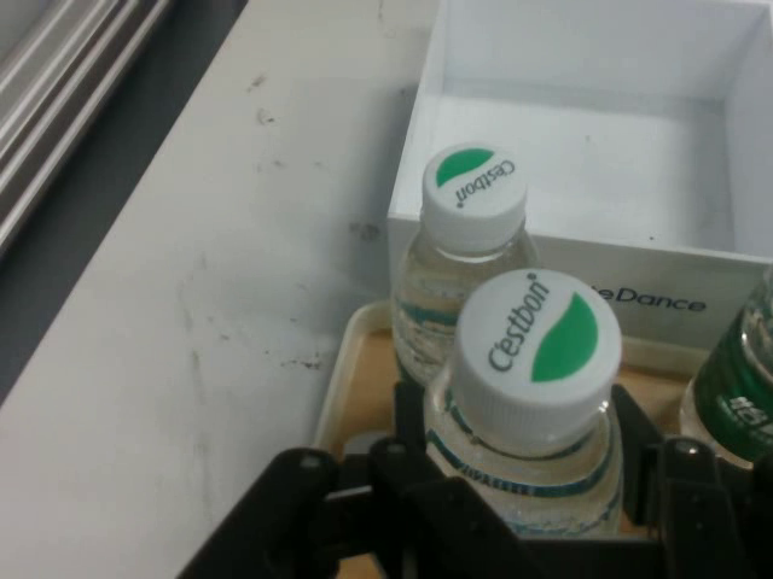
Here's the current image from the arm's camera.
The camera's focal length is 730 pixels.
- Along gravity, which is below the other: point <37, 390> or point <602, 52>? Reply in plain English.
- Point <37, 390> is lower.
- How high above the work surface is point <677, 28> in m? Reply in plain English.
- It's 0.058 m up.
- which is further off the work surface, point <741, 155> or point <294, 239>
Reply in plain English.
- It's point <741, 155>.
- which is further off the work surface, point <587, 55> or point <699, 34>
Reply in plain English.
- It's point <699, 34>.
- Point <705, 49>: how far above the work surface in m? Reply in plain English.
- Its height is 0.044 m.
